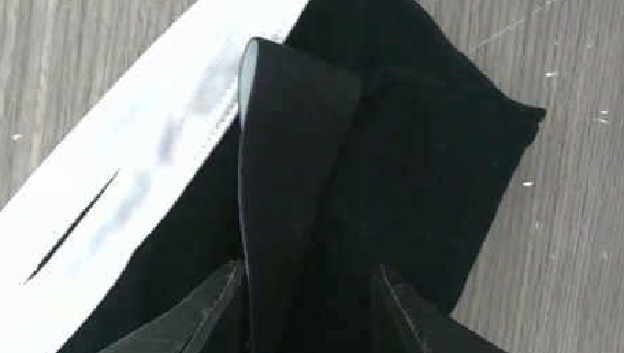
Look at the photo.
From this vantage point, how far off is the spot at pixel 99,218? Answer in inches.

6.1 in.

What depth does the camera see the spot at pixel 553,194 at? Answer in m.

0.185 m.

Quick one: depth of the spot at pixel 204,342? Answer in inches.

3.7 in.

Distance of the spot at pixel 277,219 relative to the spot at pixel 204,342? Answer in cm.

6.1 cm.

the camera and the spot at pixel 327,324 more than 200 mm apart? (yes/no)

No.

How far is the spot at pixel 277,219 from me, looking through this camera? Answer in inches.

6.0 in.

